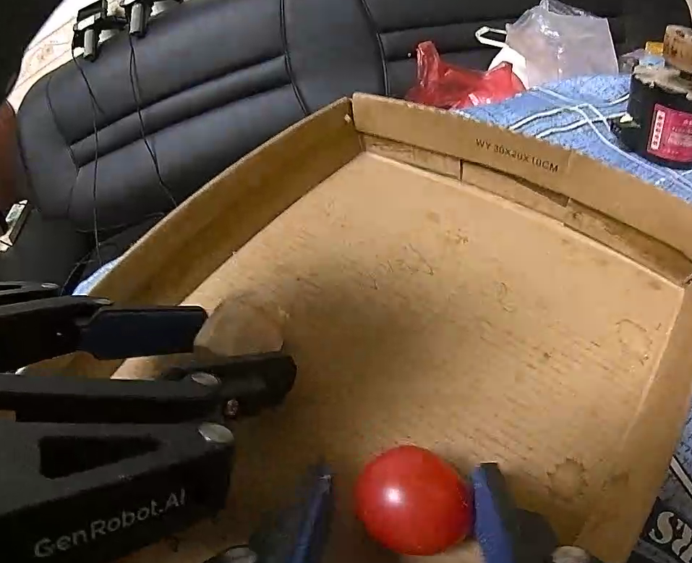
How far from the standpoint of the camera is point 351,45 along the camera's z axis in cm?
89.6

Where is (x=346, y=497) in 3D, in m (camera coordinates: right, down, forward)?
(-0.001, 0.067, 0.127)

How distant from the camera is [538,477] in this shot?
12.0 centimetres

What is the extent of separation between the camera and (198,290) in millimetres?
210

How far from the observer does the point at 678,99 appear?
19.1 cm

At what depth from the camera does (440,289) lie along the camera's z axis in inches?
7.02

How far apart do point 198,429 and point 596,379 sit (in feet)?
0.43

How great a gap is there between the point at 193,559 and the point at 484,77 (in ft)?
2.33

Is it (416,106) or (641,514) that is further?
(416,106)

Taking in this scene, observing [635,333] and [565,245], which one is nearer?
[635,333]

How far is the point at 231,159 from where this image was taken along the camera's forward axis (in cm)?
98.8

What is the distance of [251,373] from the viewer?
0.433ft

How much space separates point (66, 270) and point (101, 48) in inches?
22.39

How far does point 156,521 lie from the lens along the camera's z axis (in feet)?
0.22

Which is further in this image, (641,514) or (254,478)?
(254,478)

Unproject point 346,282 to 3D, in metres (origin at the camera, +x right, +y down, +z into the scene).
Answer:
(0.000, 0.000, 0.190)

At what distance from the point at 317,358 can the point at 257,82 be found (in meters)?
0.93

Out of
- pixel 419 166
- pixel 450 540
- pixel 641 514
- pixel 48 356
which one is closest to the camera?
pixel 641 514

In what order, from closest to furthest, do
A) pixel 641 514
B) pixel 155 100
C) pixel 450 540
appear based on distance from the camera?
pixel 641 514 → pixel 450 540 → pixel 155 100

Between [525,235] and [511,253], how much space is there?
0.049ft

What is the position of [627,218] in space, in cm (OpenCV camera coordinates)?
(11.8, -3.2, 16.3)

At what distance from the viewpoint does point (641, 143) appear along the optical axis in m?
0.23

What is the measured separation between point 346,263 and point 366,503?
11.6 cm
